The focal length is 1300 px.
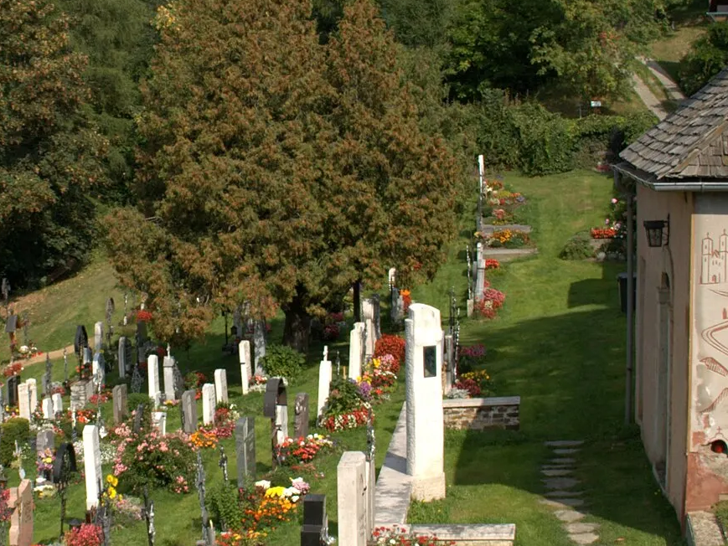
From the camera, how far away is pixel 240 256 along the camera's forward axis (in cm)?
2589

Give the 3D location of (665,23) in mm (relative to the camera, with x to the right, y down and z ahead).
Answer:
(12410, -10359, 56424)

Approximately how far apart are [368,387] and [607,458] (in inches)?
214

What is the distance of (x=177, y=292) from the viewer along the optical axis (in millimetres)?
26401

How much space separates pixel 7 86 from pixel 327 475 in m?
25.9

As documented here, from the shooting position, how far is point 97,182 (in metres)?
43.4

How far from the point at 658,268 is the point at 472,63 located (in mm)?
34688

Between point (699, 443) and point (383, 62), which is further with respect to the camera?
point (383, 62)

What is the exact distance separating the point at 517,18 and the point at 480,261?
20.1m

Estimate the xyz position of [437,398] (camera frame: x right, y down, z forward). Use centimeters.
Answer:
(92, 159, 1679)

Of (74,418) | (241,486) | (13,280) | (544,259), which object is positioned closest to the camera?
(241,486)

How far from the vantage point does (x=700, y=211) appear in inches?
564

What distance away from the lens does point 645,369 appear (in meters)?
19.0

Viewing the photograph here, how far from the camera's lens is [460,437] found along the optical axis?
68.1ft

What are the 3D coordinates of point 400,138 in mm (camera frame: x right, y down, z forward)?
(729, -2767, 27216)

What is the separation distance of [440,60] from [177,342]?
24801 mm

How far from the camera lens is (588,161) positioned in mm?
46571

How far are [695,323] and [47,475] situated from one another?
1125 cm

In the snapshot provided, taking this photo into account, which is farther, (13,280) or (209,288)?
(13,280)

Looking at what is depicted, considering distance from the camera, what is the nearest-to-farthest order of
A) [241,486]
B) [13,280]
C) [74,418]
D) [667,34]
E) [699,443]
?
1. [699,443]
2. [241,486]
3. [74,418]
4. [13,280]
5. [667,34]

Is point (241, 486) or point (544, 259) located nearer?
point (241, 486)

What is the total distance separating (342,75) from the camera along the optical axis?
28257mm

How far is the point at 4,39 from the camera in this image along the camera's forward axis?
41403mm
